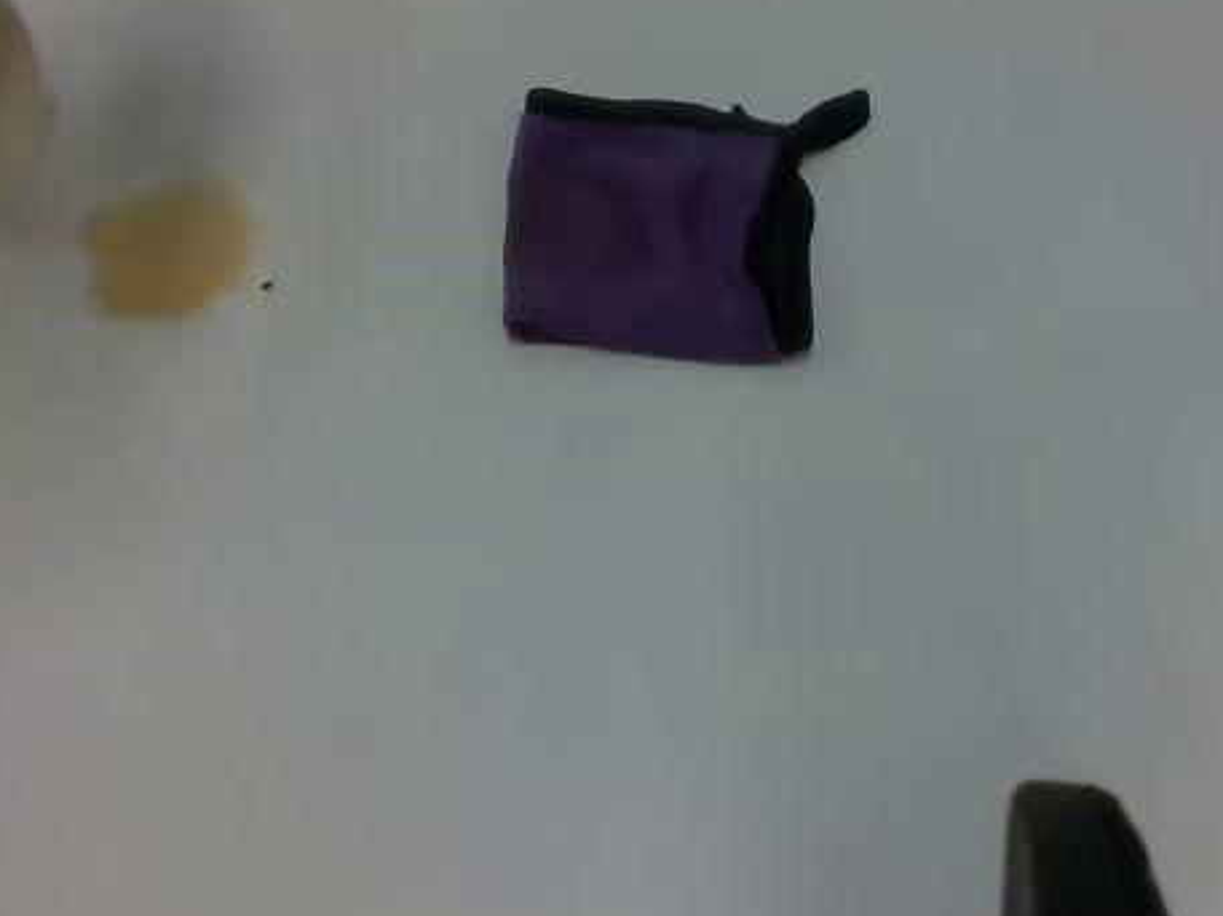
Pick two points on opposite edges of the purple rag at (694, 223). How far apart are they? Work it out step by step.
Physical size ≈ 11.3 cm
Endpoints: (510, 217), (812, 228)
Apparent size = √((812 - 510)² + (228 - 217)²) = 302 px
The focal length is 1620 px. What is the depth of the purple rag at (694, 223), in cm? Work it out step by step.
Depth = focal length × physical size / apparent size = 1620 × 11.3 / 302 = 60.6 cm
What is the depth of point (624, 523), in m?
0.55
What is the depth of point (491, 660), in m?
0.52
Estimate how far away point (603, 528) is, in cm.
54.9
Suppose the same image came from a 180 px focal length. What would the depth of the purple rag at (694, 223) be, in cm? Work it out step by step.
Depth = focal length × physical size / apparent size = 180 × 11.3 / 302 = 6.7 cm
